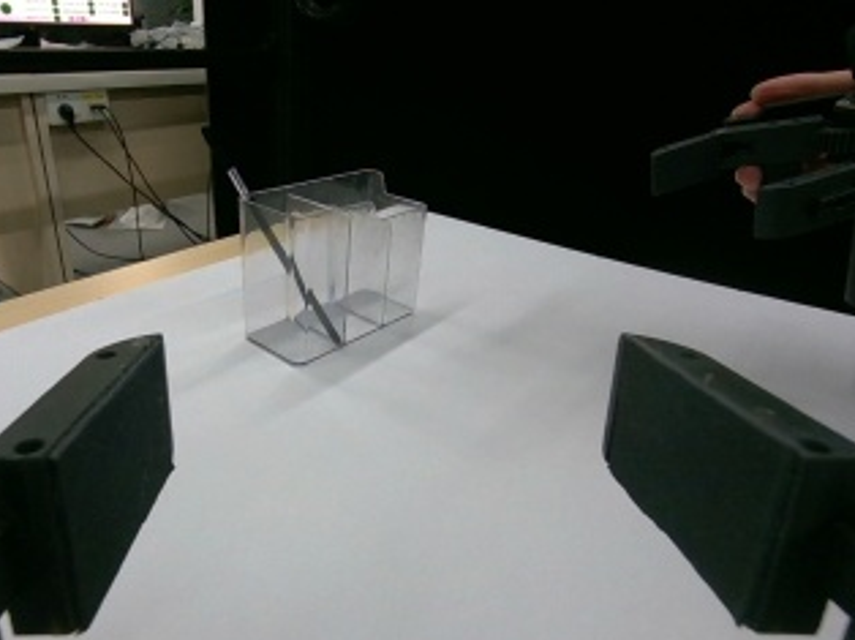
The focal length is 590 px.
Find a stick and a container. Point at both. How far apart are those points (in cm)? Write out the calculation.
Stick: at (284, 257), depth ≈ 36.1 cm
Container: at (333, 268), depth ≈ 37.4 cm
Difference across the image ≈ 3.0 cm
Depth difference = 37.4 - 36.1 = 1.3 cm
Straight-line distance = √(difference across the image² + depth difference²) = √(3.0² + 1.3²) = 3.3 cm
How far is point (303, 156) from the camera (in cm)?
135.9
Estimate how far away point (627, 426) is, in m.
0.097
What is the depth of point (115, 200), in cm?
166.2
